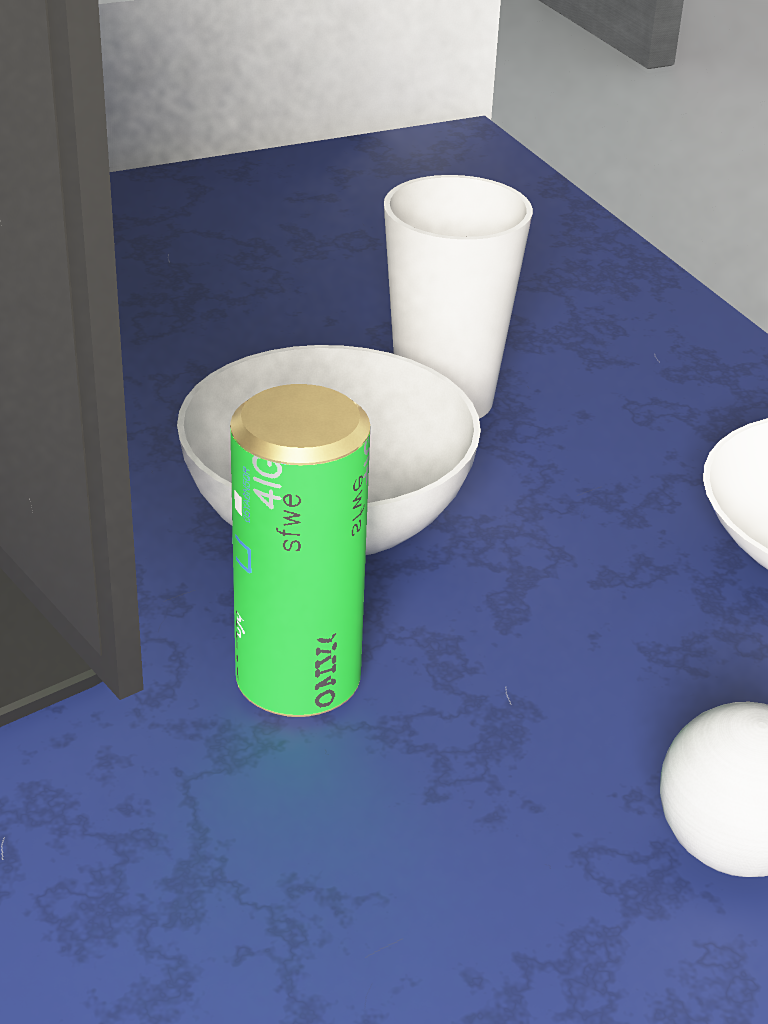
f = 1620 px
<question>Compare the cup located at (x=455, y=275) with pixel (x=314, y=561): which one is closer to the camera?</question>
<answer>Pixel (x=314, y=561).</answer>
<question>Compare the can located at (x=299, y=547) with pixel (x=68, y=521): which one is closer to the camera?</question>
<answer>Pixel (x=68, y=521).</answer>
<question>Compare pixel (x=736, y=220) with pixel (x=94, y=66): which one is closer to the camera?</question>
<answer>Pixel (x=94, y=66).</answer>
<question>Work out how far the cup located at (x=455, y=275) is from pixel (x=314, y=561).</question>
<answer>23.1 centimeters.</answer>
